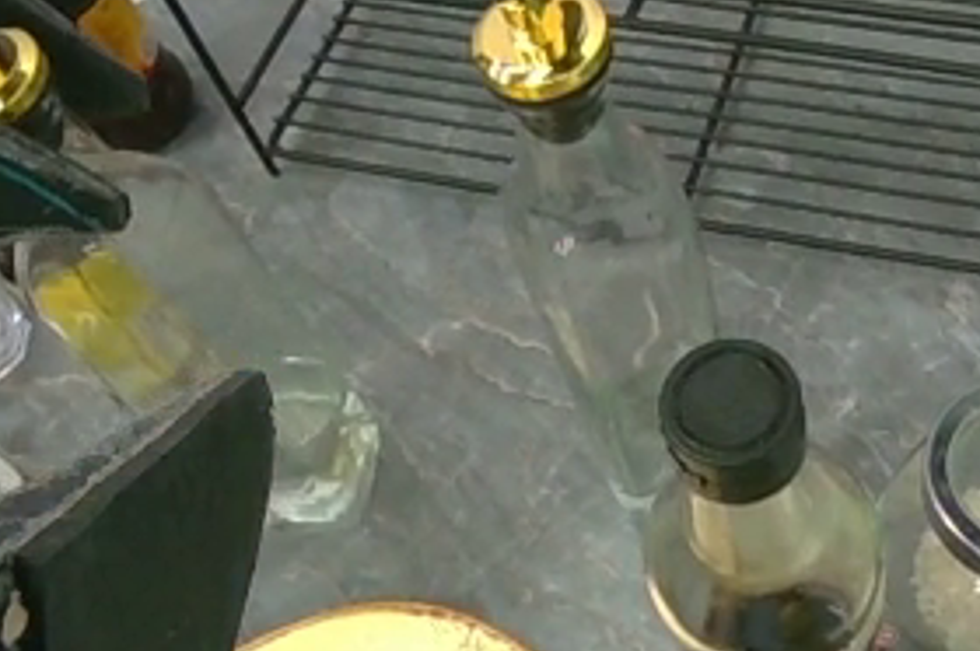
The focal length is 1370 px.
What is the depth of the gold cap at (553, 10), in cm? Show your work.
Actual size ≈ 3.1 cm
Endpoints: (481, 16), (603, 7)
Size in the image = sqrt((603 - 481)^2 + (16 - 7)^2) = 122 px
Distance from the camera = focal length * actual size / size in the image = 1370 * 3.1 / 122 = 34.8 cm
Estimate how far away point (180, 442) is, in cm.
12.4
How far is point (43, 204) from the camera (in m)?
0.363
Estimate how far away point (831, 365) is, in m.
0.579
